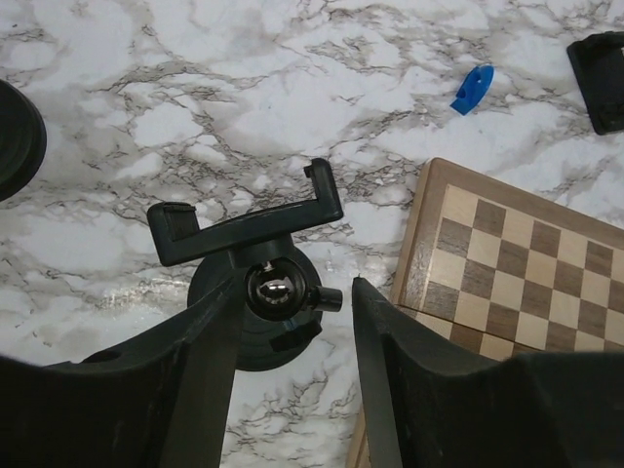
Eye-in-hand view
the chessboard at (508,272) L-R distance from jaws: right 18.5 cm
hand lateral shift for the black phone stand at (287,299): left 0.5 cm
